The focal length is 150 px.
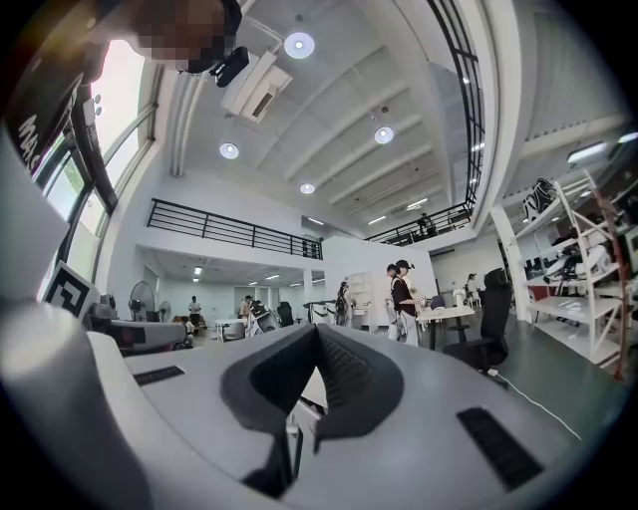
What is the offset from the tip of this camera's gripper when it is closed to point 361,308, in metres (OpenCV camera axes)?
(1.472, 1.872, 4.513)

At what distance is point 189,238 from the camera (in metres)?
3.12

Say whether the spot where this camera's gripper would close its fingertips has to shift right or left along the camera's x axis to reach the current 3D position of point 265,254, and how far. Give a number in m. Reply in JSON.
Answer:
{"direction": "left", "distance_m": 1.643}

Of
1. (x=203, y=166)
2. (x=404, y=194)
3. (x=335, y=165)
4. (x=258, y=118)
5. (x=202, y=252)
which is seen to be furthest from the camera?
(x=404, y=194)

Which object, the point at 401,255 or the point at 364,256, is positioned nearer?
the point at 401,255

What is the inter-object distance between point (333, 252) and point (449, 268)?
4598mm

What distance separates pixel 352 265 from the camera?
17.338 feet

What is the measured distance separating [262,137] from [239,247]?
3620 mm

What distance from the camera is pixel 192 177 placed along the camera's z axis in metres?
3.74

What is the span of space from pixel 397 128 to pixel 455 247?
182.70 inches

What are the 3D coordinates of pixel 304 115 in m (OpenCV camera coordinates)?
(-0.368, -4.037, 3.538)

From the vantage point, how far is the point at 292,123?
3.74 metres

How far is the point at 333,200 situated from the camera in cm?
736.9

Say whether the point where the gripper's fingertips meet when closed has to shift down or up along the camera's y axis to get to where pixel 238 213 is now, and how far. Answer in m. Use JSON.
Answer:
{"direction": "up", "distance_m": 1.276}

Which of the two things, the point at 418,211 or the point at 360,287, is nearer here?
the point at 360,287

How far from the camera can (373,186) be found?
6362mm

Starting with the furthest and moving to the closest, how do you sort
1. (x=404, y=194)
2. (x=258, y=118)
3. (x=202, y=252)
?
(x=404, y=194)
(x=202, y=252)
(x=258, y=118)

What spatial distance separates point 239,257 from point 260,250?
741mm

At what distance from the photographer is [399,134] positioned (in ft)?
13.14

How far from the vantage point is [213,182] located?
4215 millimetres

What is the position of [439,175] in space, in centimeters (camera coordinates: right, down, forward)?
(557.8, -339.6, 525.4)

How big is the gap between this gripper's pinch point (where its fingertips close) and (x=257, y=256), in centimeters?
469.0

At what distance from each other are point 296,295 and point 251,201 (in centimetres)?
600.9

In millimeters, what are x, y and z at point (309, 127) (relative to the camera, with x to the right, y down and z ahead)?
(-234, -3893, 3963)

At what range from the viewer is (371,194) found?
270.47 inches

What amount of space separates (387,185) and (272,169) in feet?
16.75

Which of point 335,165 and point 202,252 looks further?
point 335,165
